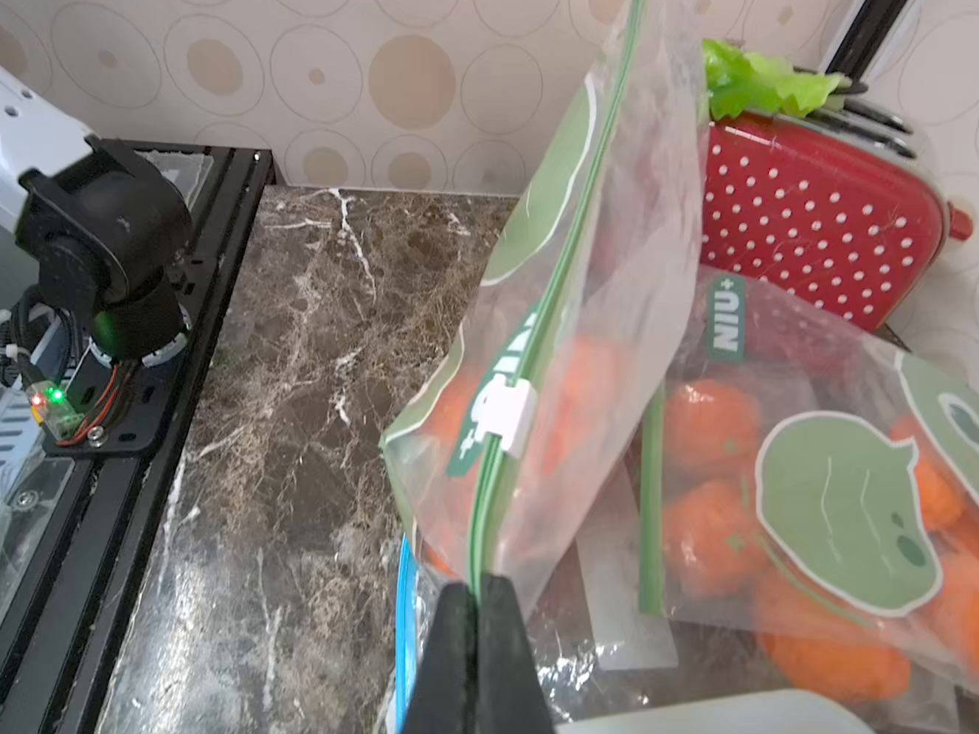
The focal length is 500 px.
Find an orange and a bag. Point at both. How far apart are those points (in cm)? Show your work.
Orange: at (716, 556), depth ≈ 28.4 cm
Bag: at (859, 522), depth ≈ 29.0 cm
Gap in the image plane ≈ 8.8 cm
Depth gap = 29.0 − 28.4 = 0.6 cm
Distance = √(gap in the image plane² + depth gap²) = √(8.8² + 0.6²) = 8.8 cm
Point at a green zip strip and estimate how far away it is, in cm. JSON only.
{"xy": [652, 491], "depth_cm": 31.5}
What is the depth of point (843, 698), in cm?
26.7
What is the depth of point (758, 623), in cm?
26.1
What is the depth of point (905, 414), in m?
0.327
